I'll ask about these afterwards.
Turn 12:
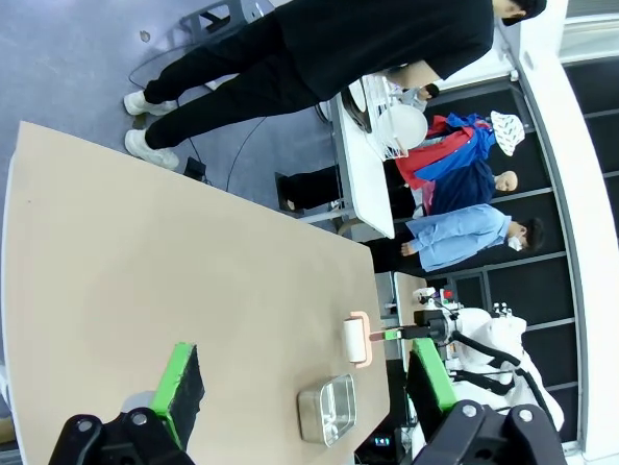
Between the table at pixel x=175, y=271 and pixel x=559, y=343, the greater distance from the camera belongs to pixel x=559, y=343.
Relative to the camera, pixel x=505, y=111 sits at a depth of 4.57 m.
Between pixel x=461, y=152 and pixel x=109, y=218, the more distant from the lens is pixel x=461, y=152.
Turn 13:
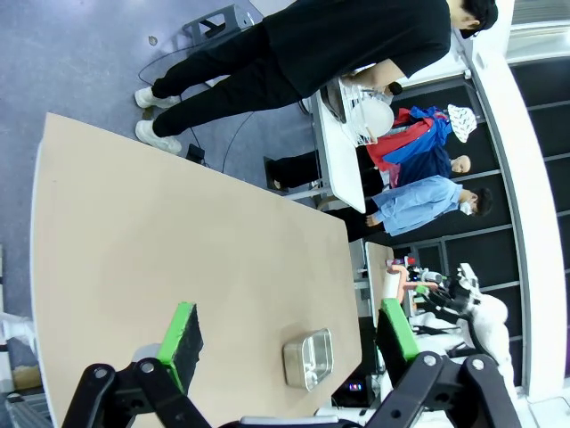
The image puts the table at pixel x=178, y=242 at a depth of 0.47 m.
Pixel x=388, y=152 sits 1.98 m from the camera.
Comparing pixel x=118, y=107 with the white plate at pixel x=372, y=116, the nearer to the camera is pixel x=118, y=107.
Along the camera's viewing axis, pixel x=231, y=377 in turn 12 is 0.52 m out.
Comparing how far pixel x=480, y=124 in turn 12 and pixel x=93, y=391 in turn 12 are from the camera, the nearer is pixel x=93, y=391 in turn 12.
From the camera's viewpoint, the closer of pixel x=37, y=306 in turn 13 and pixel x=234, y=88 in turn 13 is pixel x=37, y=306 in turn 13.
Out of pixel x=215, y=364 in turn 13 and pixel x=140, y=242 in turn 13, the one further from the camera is pixel x=215, y=364 in turn 13.
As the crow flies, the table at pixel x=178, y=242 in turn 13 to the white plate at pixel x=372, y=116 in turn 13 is 1.52 m.
